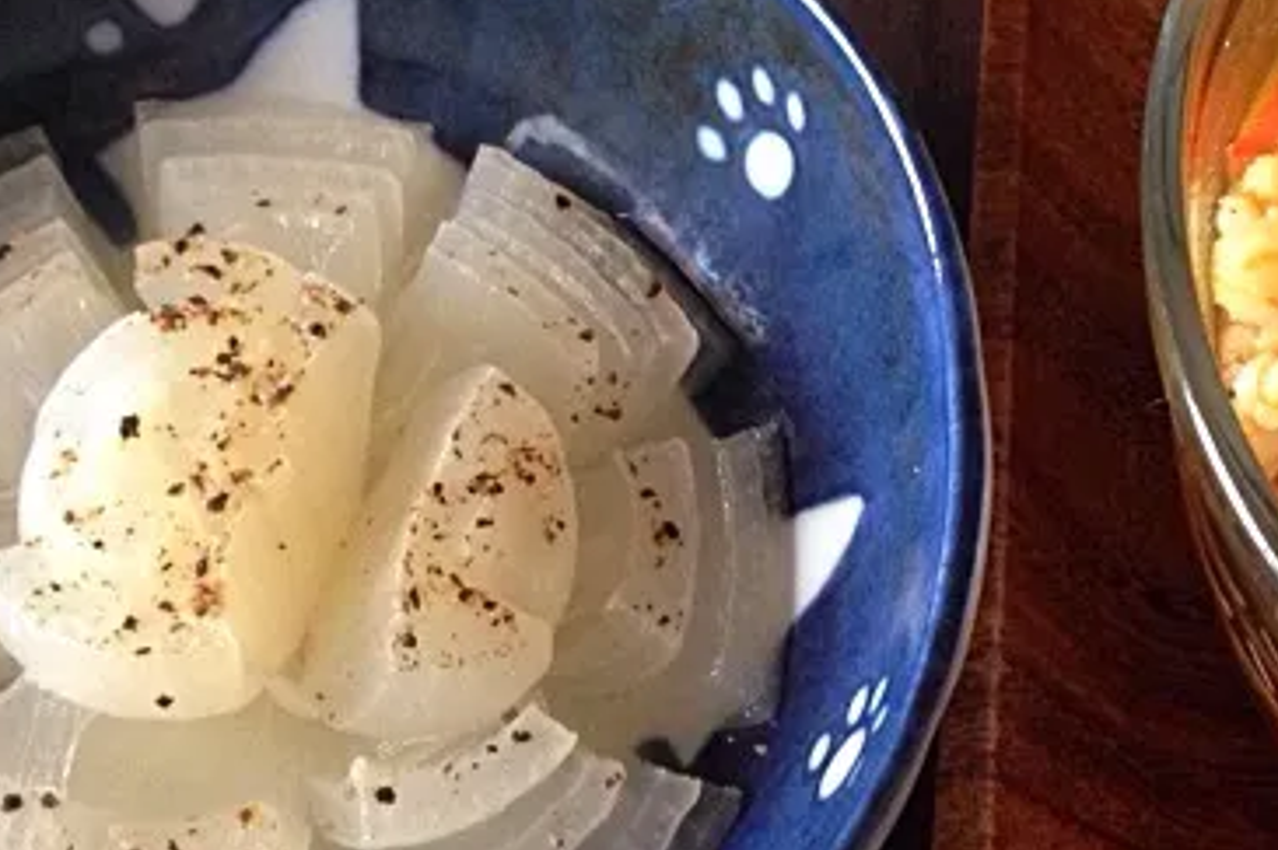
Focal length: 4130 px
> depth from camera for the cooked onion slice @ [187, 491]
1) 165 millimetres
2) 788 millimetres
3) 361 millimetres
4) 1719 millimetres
3
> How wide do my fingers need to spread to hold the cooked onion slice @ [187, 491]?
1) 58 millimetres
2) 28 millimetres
2
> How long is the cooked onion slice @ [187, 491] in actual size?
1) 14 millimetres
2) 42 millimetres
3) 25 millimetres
2
